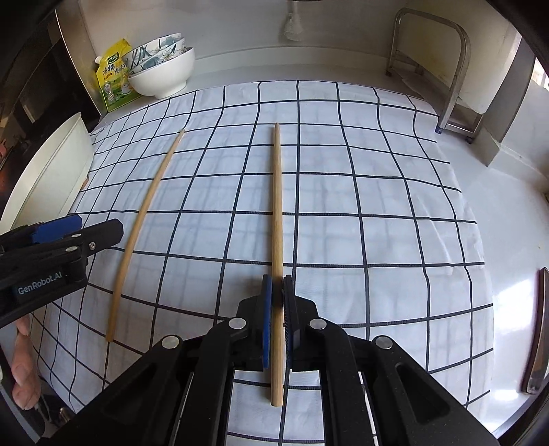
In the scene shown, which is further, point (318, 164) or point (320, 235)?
point (318, 164)

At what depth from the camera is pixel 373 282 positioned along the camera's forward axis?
122mm

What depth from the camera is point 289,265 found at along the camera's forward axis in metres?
0.13

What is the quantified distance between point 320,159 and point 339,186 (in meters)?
0.03

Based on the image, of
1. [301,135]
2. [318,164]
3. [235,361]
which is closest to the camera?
[235,361]

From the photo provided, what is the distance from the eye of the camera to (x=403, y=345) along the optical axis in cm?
10.0

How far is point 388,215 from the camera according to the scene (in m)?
0.14

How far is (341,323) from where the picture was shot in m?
0.11

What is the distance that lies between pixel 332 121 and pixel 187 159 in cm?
15.9

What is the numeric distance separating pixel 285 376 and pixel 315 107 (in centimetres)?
25.4

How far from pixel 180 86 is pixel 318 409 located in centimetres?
47.2

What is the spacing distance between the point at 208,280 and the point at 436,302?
15.8 centimetres

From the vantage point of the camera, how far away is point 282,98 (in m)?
0.21

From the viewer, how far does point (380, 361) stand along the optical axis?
5.4cm

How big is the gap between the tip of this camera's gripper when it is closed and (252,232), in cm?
4.5

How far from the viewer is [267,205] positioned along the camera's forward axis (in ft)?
0.51

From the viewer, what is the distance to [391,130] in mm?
192

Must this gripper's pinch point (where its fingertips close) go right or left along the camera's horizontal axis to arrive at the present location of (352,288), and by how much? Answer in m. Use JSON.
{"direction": "right", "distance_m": 0.047}

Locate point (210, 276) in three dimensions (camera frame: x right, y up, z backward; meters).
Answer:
(-0.043, -0.029, -0.134)

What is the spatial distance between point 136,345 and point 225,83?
0.39 metres

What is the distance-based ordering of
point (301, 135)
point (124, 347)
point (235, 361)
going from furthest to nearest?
point (301, 135)
point (124, 347)
point (235, 361)

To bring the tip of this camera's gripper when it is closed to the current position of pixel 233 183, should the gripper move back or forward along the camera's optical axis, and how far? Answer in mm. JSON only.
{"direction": "forward", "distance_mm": 40}

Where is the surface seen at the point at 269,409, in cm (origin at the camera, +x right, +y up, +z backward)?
(-0.4, -10.2, -9.2)

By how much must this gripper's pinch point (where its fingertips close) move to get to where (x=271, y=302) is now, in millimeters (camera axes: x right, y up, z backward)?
(-3, -3, 11)

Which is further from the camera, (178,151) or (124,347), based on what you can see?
(178,151)

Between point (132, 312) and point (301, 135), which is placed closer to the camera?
point (132, 312)

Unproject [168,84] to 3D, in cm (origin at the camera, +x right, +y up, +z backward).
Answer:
(-18.5, 25.8, -26.3)
